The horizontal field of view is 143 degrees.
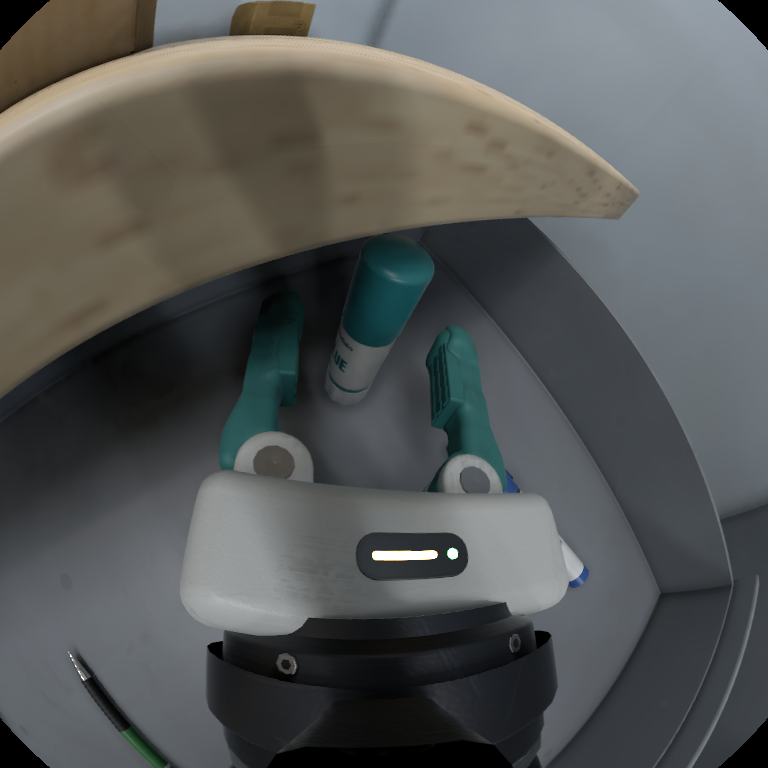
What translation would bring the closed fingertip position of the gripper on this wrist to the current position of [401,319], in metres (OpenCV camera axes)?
(0.012, -0.002, -0.015)

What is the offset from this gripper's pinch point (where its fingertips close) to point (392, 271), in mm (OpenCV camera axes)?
(8, -12, -35)

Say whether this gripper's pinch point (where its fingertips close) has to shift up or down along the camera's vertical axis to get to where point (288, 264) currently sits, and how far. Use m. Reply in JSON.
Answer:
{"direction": "up", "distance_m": 0.061}

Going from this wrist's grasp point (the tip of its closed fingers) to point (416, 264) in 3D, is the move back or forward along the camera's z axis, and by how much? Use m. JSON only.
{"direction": "back", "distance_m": 0.030}

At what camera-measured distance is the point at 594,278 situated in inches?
13.88

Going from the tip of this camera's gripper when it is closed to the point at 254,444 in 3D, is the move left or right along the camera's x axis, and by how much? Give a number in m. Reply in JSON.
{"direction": "left", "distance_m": 0.024}

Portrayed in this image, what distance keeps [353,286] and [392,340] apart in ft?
0.092

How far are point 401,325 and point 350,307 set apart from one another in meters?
0.020

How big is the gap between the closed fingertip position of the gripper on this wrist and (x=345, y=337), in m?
0.010

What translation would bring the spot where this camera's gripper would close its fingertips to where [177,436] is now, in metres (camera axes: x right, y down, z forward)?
(-0.101, 0.048, 0.011)

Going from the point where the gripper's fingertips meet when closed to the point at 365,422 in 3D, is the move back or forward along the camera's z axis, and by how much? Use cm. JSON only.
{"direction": "forward", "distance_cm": 4.6}

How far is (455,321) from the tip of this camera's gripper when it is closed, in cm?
12.2

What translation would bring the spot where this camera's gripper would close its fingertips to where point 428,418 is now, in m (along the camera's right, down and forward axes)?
(0.032, 0.041, 0.059)

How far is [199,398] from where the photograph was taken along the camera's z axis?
145mm

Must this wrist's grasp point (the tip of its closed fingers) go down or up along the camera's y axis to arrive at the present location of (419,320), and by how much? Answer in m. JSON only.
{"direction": "up", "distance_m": 0.024}

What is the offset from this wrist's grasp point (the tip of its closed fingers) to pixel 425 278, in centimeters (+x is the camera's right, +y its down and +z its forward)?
(1.9, -1.2, -3.0)

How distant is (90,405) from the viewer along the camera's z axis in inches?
4.70

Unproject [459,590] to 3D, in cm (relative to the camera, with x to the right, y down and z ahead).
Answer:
(1.2, 3.3, 4.1)

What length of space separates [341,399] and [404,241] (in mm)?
93

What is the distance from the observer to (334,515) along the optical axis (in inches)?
1.77
